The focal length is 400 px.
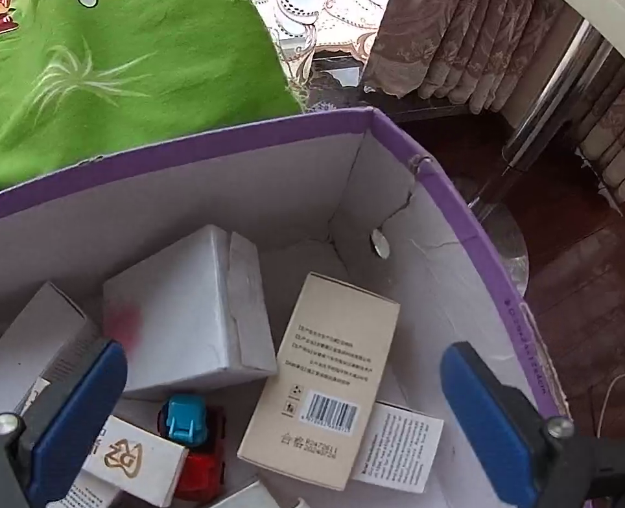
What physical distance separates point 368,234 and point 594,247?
3.903 ft

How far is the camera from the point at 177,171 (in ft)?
0.500

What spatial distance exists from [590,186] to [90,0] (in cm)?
149.5

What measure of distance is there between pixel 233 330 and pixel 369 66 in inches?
33.91

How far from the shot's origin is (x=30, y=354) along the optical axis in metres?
0.163

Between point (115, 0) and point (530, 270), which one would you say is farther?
point (530, 270)

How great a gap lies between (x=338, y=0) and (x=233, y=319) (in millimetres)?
832

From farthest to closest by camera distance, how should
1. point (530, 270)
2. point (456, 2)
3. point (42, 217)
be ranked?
point (530, 270) → point (456, 2) → point (42, 217)

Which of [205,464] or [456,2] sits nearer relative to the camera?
[205,464]

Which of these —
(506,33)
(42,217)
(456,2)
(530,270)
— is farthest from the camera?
(530,270)

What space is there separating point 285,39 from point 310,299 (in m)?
0.659

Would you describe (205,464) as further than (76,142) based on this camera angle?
Yes

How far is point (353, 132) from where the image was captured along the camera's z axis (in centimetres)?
17.2

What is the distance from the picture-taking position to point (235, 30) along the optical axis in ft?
0.575

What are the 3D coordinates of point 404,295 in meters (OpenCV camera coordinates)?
(0.048, 0.022, 0.205)

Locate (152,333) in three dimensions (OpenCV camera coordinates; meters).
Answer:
(-0.073, 0.037, 0.170)

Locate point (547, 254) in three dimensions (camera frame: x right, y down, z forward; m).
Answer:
(0.667, 0.013, 0.992)

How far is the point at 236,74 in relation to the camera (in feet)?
0.569

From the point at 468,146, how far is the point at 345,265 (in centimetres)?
90.4

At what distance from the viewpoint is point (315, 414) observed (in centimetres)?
16.7

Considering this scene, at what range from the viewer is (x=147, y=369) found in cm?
16.6

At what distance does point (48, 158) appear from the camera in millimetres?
141

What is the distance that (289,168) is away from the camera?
183 mm
